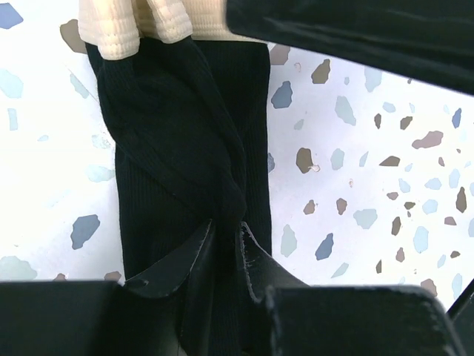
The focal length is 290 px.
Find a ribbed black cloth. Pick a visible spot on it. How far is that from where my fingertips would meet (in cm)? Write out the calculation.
Where the fingertips would meet: pixel (225, 228), depth ≈ 14.8 cm
Ribbed black cloth: pixel (183, 104), depth ≈ 13.7 cm
Forward = object depth − fingertip depth = 13.7 − 14.8 = -1.1 cm
Right of the fingertips ≈ -1.9 cm
Down from the fingertips ≈ -6.0 cm
Total distance = √(forward² + right² + down²) = √((-1.1)² + (-1.9)² + (-6.0)²) = 6.4 cm
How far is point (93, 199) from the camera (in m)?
0.15
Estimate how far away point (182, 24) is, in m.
0.11
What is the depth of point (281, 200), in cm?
18.2
